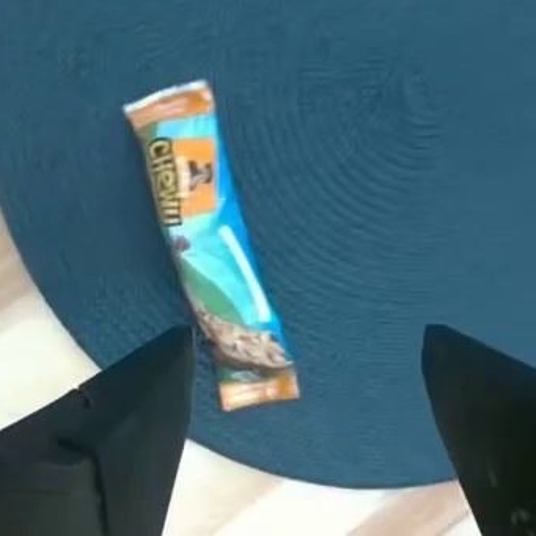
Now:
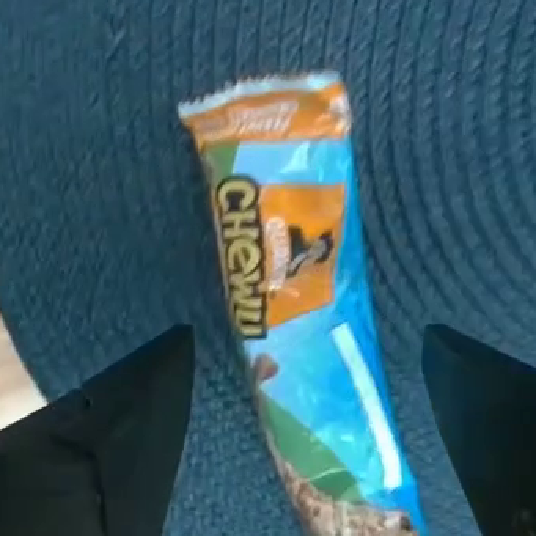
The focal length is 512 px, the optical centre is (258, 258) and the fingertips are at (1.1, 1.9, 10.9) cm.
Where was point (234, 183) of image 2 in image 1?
[158, 142]
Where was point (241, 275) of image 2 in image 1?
[164, 190]
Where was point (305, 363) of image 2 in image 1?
[206, 242]
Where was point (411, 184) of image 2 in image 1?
[256, 147]
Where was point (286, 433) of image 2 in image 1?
[199, 284]
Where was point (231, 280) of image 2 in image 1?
[159, 195]
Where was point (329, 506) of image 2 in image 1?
[227, 328]
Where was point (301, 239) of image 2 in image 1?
[195, 168]
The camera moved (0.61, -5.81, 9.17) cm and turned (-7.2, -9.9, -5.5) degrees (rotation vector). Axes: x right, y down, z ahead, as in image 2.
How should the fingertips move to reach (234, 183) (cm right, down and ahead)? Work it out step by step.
Match in image 1: (158, 142)
Lens distortion: small
Corrected for the turn = (158, 142) rotated by (7.2, 9.9, 5.5) degrees = (261, 69)
Parallax in y = 69 - 183 = -114 px
Pixels from centre = 69 - 258 = -189 px
Depth = (focal length · move down - pixels from centre · move ahead) / parallax = (512 · (-5.81) - (-189) · 9.17) / (-114) = (-2974.72 - (-1733.13)) / (-114) = -1241.59 / (-114) = 10.9 cm
Right of the camera = (x - centre x) · depth / focal length = (234 - 258) · 10.9 / 512 = -0.5 cm
Down from the camera = (y - centre y) · depth / focal length = (183 - 258) · 10.9 / 512 = -1.6 cm
Offset = (right, down, depth) - fingertips = (-0.5, -1.6, 10.9) - (1.1, 1.9, 10.9) = (-1.6, -3.5, 0.0) cm
Between the fingers? no
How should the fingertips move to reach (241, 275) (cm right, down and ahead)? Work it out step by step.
Match in image 1: (164, 190)
Lens distortion: small
Corrected for the turn = (164, 190) rotated by (7.2, 9.9, 5.5) degrees = (262, 120)
Parallax in y = 120 - 275 = -155 px
Pixels from centre = 120 - 258 = -138 px
Depth = (focal length · move down - pixels from centre · move ahead) / parallax = (512 · (-5.81) - (-138) · 9.17) / (-155) = (-2974.72 - (-1265.46)) / (-155) = -1709.26 / (-155) = 11.0 cm
Right of the camera = (x - centre x) · depth / focal length = (241 - 258) · 11.0 / 512 = -0.4 cm
Down from the camera = (y - centre y) · depth / focal length = (275 - 258) · 11.0 / 512 = 0.4 cm
Offset = (right, down, depth) - fingertips = (-0.4, 0.4, 11.0) - (1.1, 1.9, 10.9) = (-1.5, -1.5, 0.1) cm
Between the fingers? maybe
